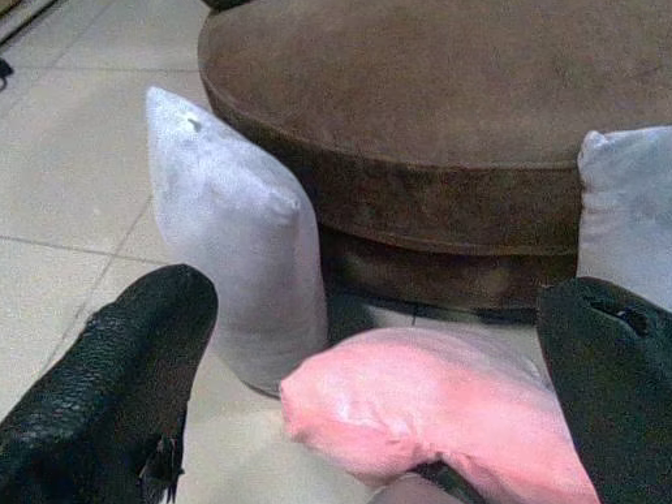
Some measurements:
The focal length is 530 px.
Check whether the distance from the camera to the surface at [254, 215] exceeds 0.2 metres.
Answer: yes
distance from camera to the surface at [456, 388]?
Answer: approx. 0.438 metres
Are the camera and the surface at [659, 158] separated by more than 0.34 metres?
Answer: yes
Report the depth value at the surface at [607, 421].
Answer: approx. 0.078 metres
